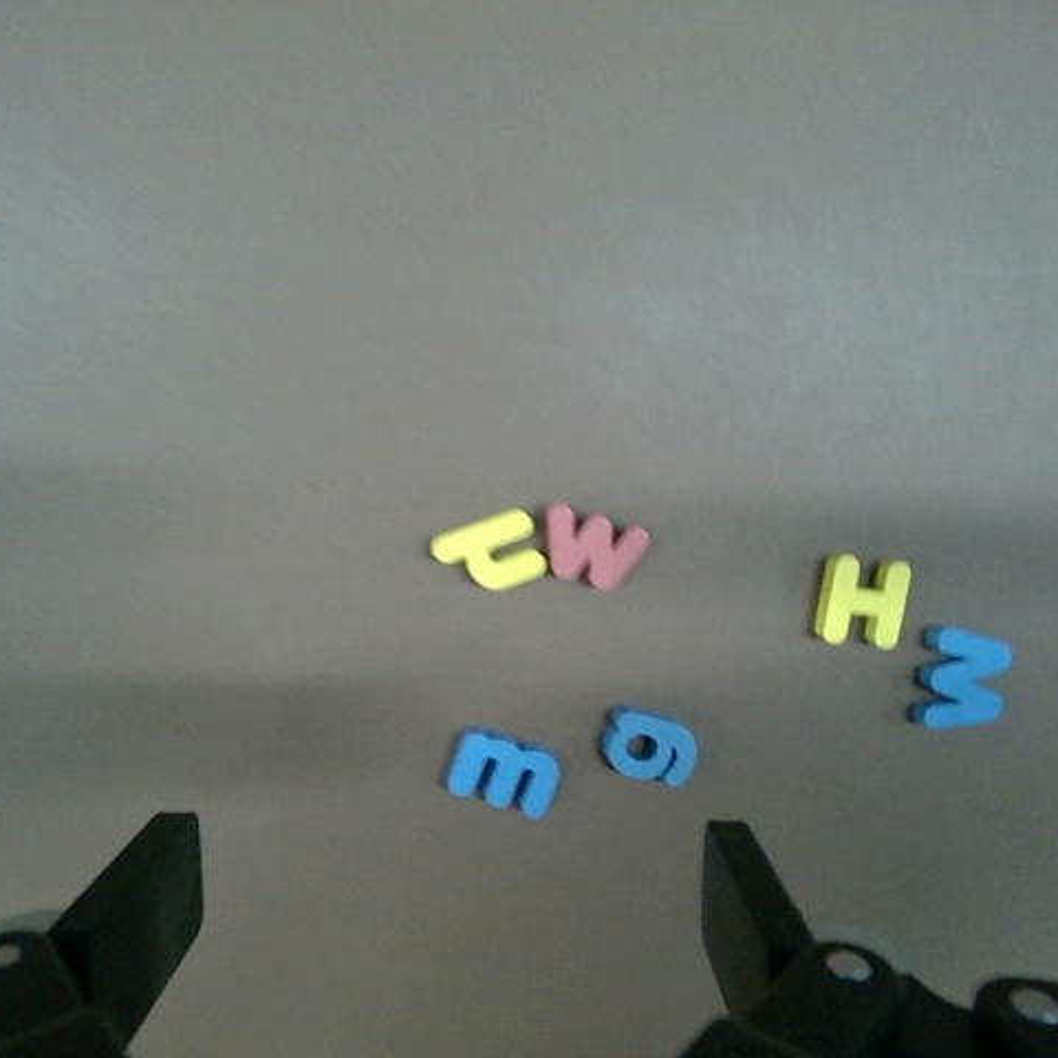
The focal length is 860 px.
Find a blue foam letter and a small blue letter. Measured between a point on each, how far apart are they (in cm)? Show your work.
Blue foam letter: pixel (668, 759), depth ≈ 30.9 cm
Small blue letter: pixel (497, 765), depth ≈ 30.1 cm
Difference across the image ≈ 6.2 cm
Depth difference = 30.9 - 30.1 = 0.8 cm
Total distance = √(difference across the image² + depth difference²) = √(6.2² + 0.8²) = 6.3 cm
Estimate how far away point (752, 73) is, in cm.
28.2
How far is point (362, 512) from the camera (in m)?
0.287
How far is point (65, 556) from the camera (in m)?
0.276
